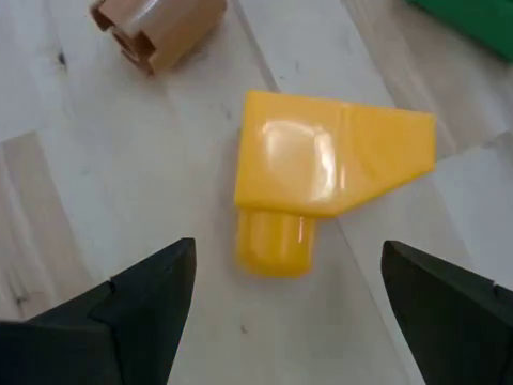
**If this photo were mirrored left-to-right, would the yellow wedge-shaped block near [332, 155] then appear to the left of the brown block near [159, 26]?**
Yes.

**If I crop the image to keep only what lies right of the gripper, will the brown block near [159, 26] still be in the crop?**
No.

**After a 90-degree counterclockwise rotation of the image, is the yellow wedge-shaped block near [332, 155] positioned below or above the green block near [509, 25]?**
Below.

